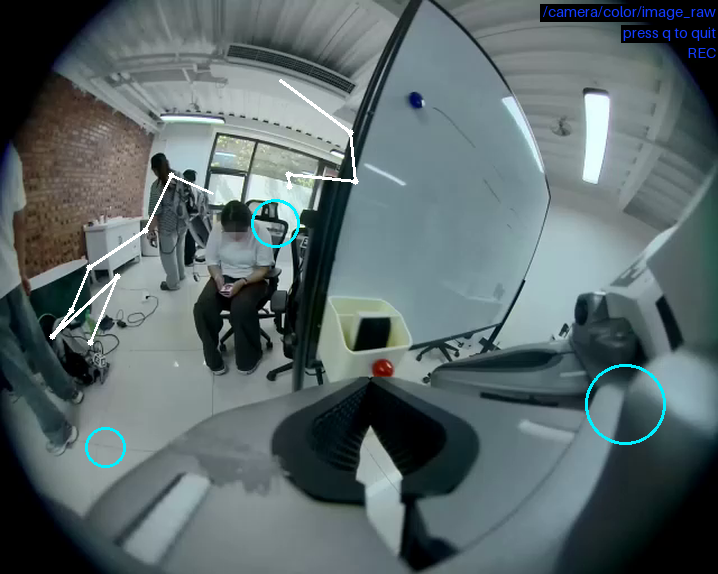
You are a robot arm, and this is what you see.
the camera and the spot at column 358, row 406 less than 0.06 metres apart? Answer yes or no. no
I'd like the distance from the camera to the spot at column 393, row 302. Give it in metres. 0.339 metres
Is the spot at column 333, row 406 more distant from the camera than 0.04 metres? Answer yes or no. yes
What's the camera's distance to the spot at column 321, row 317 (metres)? 0.252 metres
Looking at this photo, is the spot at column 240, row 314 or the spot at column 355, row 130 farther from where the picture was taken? the spot at column 240, row 314
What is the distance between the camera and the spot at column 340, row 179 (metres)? 0.186 metres
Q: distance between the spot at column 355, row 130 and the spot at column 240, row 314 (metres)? 1.050 metres
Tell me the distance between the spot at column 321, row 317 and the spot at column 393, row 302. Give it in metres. 0.154 metres
